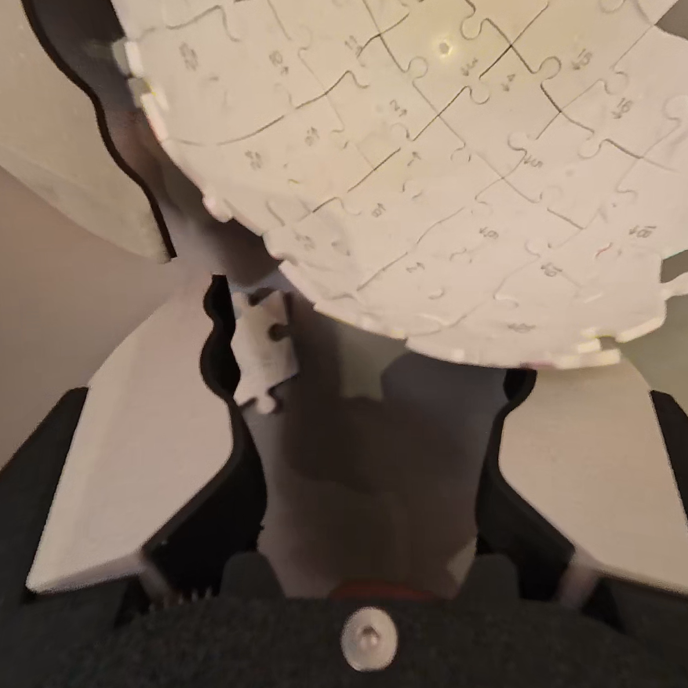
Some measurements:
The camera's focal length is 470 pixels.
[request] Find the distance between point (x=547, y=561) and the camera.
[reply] 6.6 centimetres
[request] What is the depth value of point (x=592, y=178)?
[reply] 11.4 centimetres
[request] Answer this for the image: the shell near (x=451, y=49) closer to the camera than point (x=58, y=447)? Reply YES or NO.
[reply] NO
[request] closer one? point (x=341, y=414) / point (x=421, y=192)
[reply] point (x=421, y=192)
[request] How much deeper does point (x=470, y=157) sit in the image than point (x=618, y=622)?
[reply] 7.1 centimetres
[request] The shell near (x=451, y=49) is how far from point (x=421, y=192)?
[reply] 3.8 centimetres
